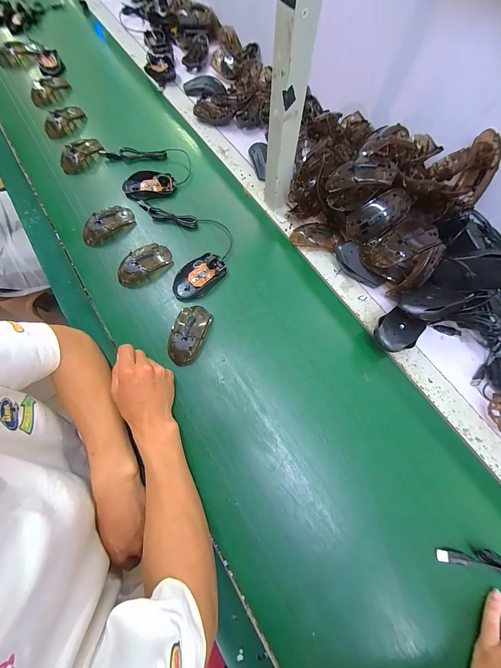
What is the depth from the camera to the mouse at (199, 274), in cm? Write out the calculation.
Opposite edges: (176, 297), (220, 257)
True size across the view ≈ 11.5 cm
Size in the image = √((220 - 176)² + (297 - 257)²) = 59 px
Focal length ≈ 240 px
Distance from the camera = focal length × true size / size in the image = 240 × 11.5 / 59 = 46.8 cm
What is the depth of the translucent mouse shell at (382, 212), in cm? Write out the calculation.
Opposite edges: (346, 237), (409, 196)
True size across the view ≈ 13.3 cm
Size in the image = √((409 - 346)² + (237 - 196)²) = 75 px
Distance from the camera = focal length × true size / size in the image = 240 × 13.3 / 75 = 42.6 cm
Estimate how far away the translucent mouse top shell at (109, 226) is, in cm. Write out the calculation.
Opposite edges: (83, 238), (130, 209)
True size across the view ≈ 11.5 cm
Size in the image = √((130 - 83)² + (238 - 209)²) = 55 px
Distance from the camera = focal length × true size / size in the image = 240 × 11.5 / 55 = 50.2 cm
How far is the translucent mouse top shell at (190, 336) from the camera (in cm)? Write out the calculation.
Opposite edges: (199, 305), (176, 365)
True size across the view ≈ 11.2 cm
Size in the image = √((199 - 176)² + (365 - 305)²) = 64 px
Distance from the camera = focal length × true size / size in the image = 240 × 11.2 / 64 = 42.0 cm
